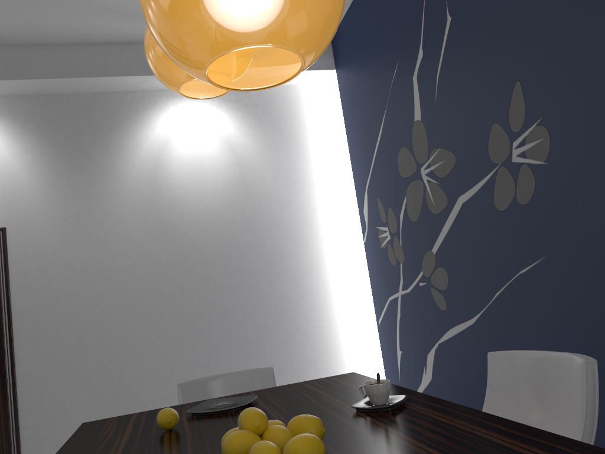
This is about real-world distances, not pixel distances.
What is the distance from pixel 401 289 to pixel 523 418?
80.8 inches

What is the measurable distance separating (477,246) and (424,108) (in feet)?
3.26

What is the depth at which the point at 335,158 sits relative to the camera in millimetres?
5098

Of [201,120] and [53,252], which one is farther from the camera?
[201,120]

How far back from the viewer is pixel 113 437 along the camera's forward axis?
5.53 ft

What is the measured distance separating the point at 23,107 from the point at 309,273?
2882 millimetres

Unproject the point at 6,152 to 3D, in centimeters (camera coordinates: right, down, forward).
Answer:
(-249, -62, 441)

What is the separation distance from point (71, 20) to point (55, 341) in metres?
2.55

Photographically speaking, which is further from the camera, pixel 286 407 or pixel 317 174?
pixel 317 174

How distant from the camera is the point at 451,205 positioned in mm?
3200

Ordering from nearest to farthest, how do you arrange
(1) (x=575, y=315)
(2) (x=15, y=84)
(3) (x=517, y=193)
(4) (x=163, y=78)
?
(4) (x=163, y=78)
(1) (x=575, y=315)
(3) (x=517, y=193)
(2) (x=15, y=84)

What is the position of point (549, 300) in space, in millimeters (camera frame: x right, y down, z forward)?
(1157, 345, 2457)

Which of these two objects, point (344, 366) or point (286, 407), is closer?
point (286, 407)

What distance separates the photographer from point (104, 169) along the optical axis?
457 cm

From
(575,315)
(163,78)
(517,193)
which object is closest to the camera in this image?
(163,78)

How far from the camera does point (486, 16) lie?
2682mm

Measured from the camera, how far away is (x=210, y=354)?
14.8ft

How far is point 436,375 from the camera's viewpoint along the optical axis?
362 centimetres

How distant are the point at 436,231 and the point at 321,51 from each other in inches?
104

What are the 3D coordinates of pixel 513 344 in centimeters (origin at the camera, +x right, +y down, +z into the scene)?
(111, 62, 276)

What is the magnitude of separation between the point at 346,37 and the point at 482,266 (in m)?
2.56

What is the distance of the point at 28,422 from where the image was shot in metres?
4.12

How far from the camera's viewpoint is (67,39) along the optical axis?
14.1 ft
